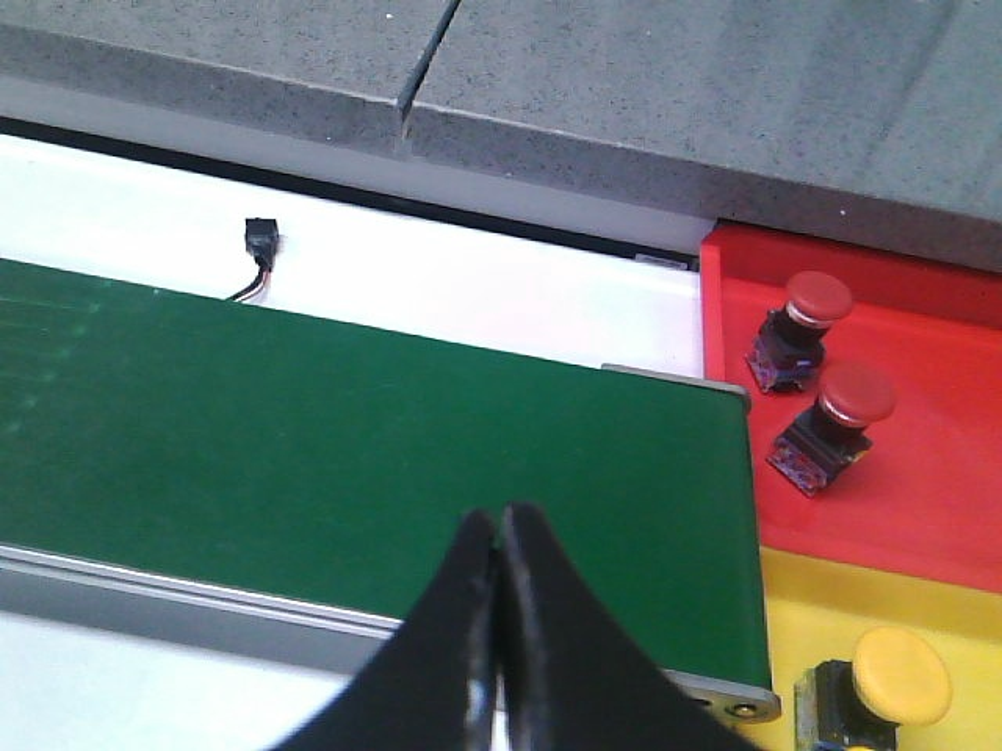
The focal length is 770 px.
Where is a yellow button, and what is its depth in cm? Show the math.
Pixel: (899, 673)
Endpoints: (854, 675), (947, 675)
Span in pixels = 947 - 854 = 93 px
Actual span ≈ 3.6 cm
Distance from the camera = focal length * actual span / span in pixels = 770 * 3.6 / 93 = 29.8 cm
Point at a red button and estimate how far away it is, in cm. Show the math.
Pixel: (857, 398)
Endpoints: (819, 395), (894, 395)
Span in pixels = 894 - 819 = 75 px
Actual span ≈ 3.6 cm
Distance from the camera = focal length * actual span / span in pixels = 770 * 3.6 / 75 = 37.0 cm
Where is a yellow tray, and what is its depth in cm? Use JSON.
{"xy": [822, 603], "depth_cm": 39.1}
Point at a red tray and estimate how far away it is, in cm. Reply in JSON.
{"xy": [916, 509], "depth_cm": 43.7}
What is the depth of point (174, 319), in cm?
38.5
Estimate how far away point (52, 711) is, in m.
0.327
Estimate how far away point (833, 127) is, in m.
0.528
